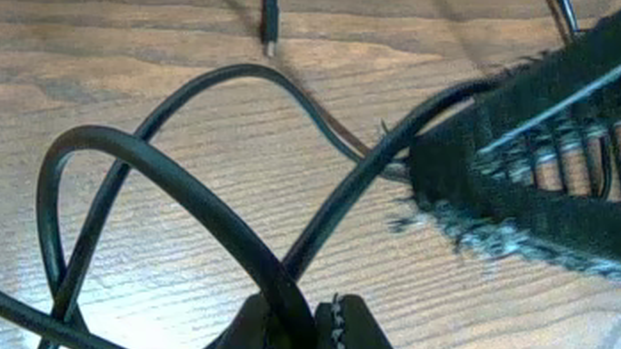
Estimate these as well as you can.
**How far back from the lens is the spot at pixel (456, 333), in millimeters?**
330

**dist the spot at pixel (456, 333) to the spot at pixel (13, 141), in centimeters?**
24.8

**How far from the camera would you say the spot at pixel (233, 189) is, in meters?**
0.284

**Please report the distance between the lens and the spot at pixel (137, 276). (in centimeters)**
26.8

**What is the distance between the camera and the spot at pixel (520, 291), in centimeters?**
34.7

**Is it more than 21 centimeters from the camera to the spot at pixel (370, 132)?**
yes

